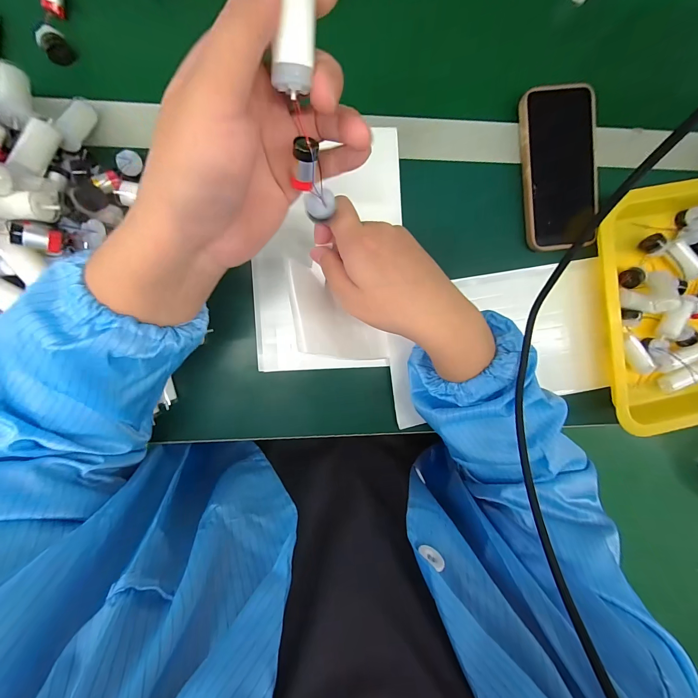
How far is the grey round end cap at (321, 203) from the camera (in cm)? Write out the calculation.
Edge pixels: (315, 187), (315, 223)
Physical size across the line of sight ≈ 2.5 cm
Apparent size = 223 - 187 = 36 px
Focal length ≈ 320 px
Depth = focal length * physical size / apparent size = 320 * 2.5 / 36 = 22.2 cm
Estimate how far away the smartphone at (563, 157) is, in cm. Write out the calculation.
Edge pixels: (556, 85), (561, 250)
Physical size across the line of sight ≈ 17.6 cm
Apparent size = sqrt((561 - 556)^2 + (250 - 85)^2) = 165 px
Depth = focal length * physical size / apparent size = 320 * 17.6 / 165 = 34.1 cm
